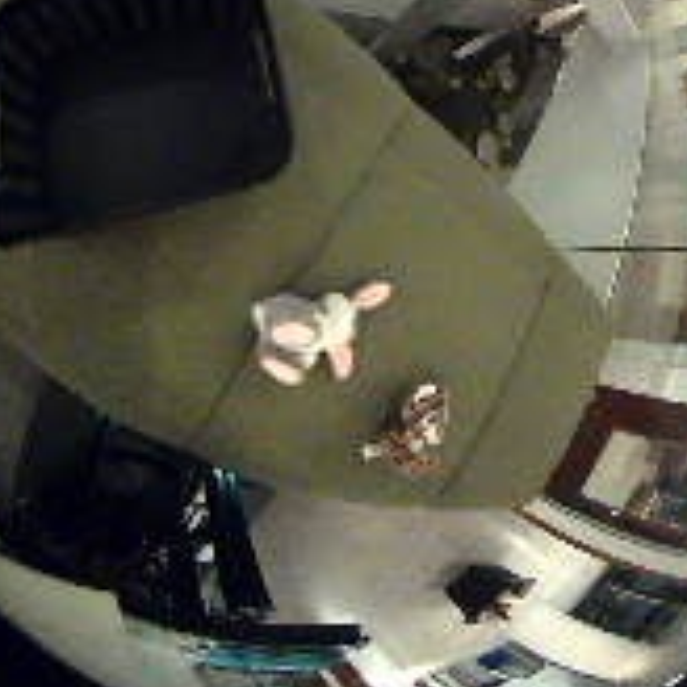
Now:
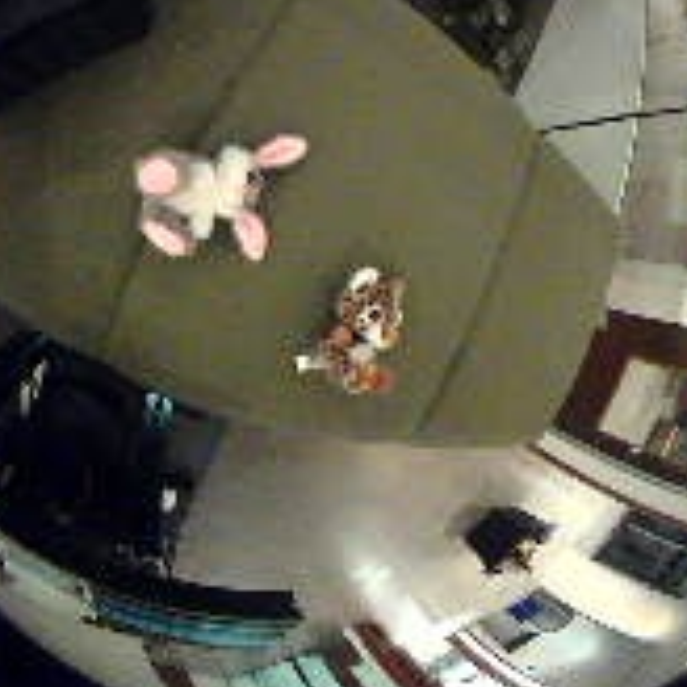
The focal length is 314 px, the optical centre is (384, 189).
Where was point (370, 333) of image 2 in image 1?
[428, 432]
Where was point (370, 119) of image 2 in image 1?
[434, 258]
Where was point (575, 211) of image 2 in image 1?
[578, 314]
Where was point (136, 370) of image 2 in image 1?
[221, 459]
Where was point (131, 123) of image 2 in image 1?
[239, 261]
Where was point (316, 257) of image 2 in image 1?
[388, 375]
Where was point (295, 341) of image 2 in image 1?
[364, 437]
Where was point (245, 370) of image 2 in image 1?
[319, 459]
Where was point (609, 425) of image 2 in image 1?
[592, 490]
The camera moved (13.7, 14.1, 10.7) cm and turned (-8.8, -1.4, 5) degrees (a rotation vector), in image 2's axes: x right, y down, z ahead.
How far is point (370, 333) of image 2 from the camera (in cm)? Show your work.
Match in image 1: (428, 432)
Lens distortion: too large to triangulate
Depth by eye ≈ 38.4 cm
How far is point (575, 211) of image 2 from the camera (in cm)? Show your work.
Match in image 1: (578, 314)
Lens distortion: too large to triangulate
Depth by eye ≈ 75.3 cm
